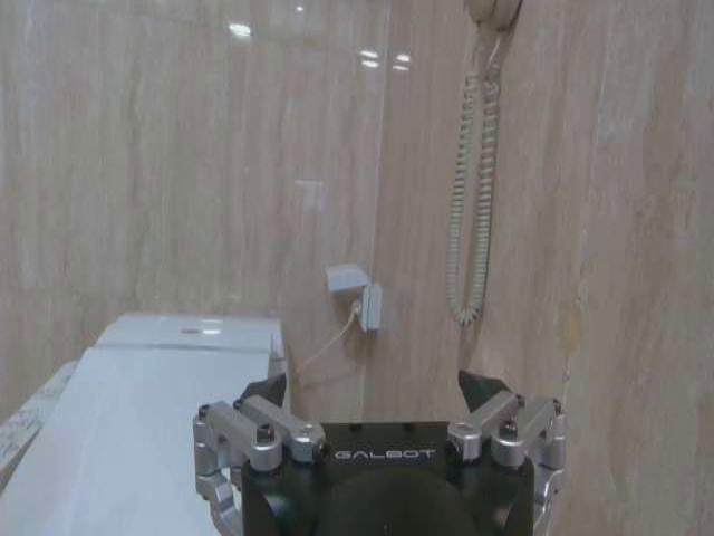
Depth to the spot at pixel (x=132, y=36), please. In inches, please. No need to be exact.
33 in.
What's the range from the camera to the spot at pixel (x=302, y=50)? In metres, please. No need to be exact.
0.89 m.
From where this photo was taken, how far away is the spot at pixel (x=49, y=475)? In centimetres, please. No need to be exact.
48 cm.
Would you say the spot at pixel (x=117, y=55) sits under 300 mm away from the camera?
No.
